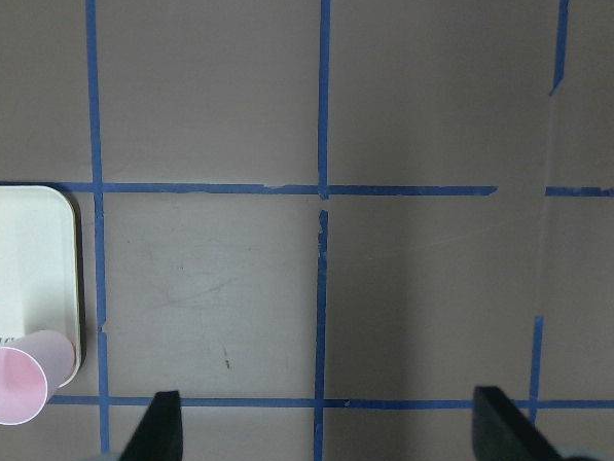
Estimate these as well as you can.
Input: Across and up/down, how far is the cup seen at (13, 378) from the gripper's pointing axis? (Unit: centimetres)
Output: Left: 29.0 centimetres, down: 12.8 centimetres
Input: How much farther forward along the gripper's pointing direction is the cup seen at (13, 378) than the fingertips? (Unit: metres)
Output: Approx. 0.302 metres
